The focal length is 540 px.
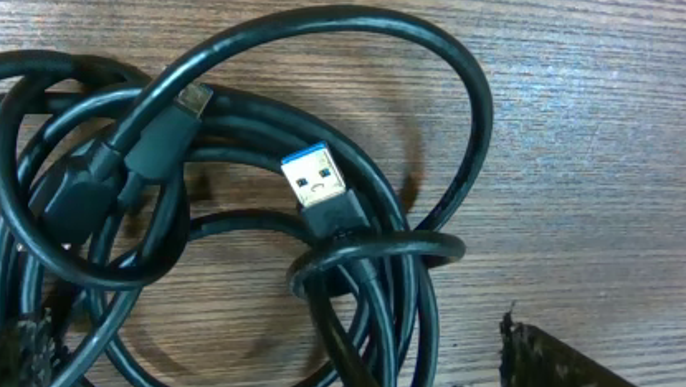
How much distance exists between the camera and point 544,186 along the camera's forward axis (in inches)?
7.50

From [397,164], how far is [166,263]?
0.254 ft

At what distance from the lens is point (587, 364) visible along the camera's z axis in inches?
3.24

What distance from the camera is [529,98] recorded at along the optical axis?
178mm

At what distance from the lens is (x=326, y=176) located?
5.25 inches

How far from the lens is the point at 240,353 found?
6.87 inches

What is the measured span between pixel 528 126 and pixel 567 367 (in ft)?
0.367

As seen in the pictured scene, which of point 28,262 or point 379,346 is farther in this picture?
point 379,346

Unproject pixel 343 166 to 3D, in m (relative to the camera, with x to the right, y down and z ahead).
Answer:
(0.000, -0.007, 0.142)

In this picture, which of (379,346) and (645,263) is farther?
(645,263)

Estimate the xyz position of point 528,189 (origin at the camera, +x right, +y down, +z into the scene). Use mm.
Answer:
(62, -2, 189)

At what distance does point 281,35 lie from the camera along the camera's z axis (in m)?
0.109

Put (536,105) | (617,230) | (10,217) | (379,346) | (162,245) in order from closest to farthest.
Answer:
(10,217)
(162,245)
(379,346)
(536,105)
(617,230)

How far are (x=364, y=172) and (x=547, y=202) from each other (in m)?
0.082

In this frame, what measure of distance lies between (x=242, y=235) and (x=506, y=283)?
0.097 m

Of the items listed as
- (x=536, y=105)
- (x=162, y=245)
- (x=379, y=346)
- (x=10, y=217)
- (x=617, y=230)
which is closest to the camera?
(x=10, y=217)

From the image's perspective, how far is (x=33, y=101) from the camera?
0.115 meters

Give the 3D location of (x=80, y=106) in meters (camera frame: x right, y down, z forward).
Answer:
(-0.061, -0.020, 0.117)

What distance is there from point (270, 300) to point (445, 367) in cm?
7.3

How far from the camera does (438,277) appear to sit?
18.9 cm

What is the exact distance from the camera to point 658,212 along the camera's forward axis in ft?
0.691

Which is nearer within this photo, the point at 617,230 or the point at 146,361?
the point at 146,361

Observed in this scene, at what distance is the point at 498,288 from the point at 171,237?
12.0cm
